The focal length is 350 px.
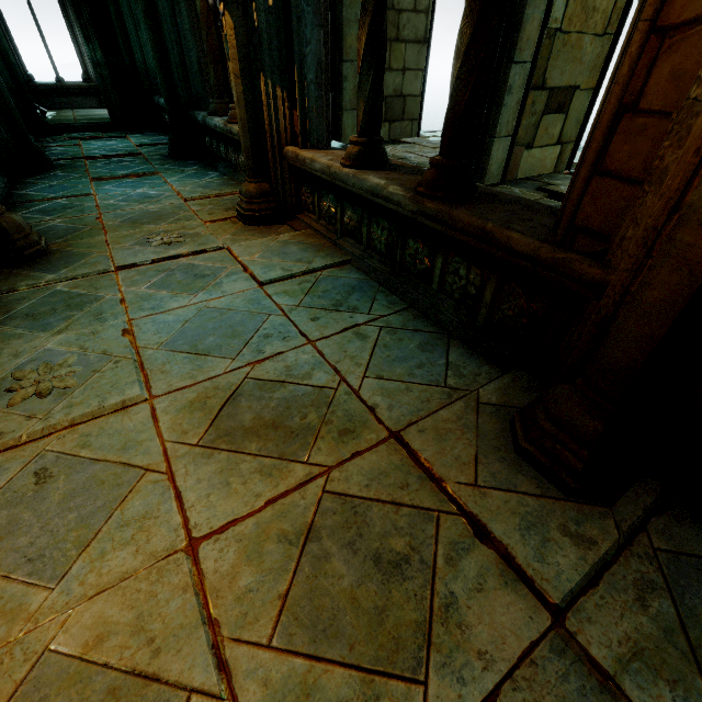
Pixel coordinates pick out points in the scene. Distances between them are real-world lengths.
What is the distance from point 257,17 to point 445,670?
4540mm

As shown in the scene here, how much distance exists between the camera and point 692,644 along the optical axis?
1.16m

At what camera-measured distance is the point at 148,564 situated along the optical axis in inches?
51.7

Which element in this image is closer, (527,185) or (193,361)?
(193,361)

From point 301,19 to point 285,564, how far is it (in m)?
3.98

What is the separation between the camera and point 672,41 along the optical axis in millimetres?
1211

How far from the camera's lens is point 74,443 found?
1.72 metres

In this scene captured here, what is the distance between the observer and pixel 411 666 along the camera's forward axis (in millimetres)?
1104

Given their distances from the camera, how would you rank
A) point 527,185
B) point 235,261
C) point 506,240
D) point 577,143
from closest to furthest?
1. point 506,240
2. point 235,261
3. point 527,185
4. point 577,143

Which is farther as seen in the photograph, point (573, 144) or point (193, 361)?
point (573, 144)

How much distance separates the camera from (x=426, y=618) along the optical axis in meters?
1.20

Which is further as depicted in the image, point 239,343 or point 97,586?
point 239,343

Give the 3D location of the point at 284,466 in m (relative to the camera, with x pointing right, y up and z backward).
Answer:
(-0.31, -0.54, -1.64)

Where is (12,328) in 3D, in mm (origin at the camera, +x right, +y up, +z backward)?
(-2354, 156, -2441)

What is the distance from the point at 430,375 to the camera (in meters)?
2.15

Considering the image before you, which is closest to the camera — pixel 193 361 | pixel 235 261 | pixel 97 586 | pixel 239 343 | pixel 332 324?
pixel 97 586

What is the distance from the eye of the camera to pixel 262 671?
1.09 metres

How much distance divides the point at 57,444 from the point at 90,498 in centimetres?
41

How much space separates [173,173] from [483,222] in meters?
5.84

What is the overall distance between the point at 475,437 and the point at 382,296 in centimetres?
147

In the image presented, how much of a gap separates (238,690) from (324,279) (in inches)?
103

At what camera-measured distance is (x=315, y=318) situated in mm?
2609

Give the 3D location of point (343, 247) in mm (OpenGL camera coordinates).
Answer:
(-70, 1014, -3434)
